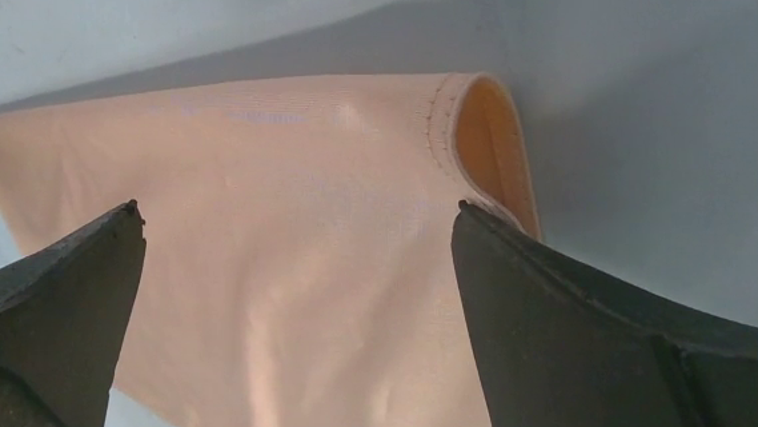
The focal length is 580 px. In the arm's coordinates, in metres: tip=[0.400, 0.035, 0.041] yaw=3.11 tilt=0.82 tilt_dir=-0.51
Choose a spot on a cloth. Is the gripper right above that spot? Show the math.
Cloth: at (300, 178)
Spot straight below the gripper: (368, 167)
Error right in the picture ≈ -0.028 m
Error up in the picture ≈ -0.018 m
Picture right, in the arm's axes = (cos(yaw), sin(yaw)) = (cos(3.11), sin(3.11)) = (-1.000, 0.032)
Picture up, in the arm's axes = (-sin(yaw), cos(yaw)) = (-0.032, -1.000)
Move = error right × picture right + error up × picture up = -0.028 × (-1.000, 0.032) + (-0.018) × (-0.032, -1.000) = (0.029, 0.017) m
Goal = tip + move = (0.400, 0.035) + (0.029, 0.017) = (0.429, 0.052) m
Length of the move = √(0.029² + 0.017²) = 0.034 m
Lined up (within 0.02 m)? 0.034 ≥ 0.02, so no
